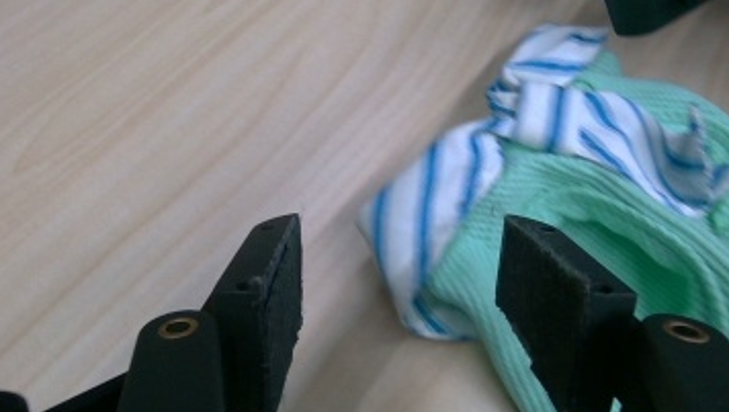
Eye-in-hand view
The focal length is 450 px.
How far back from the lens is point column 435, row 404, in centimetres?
13.6 centimetres
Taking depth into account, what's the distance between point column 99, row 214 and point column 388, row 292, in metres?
0.105 metres
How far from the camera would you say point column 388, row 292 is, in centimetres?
14.9 centimetres
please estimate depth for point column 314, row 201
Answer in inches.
6.4 inches
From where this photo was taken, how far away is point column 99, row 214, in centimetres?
15.5 centimetres
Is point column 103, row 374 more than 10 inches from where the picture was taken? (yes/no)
no
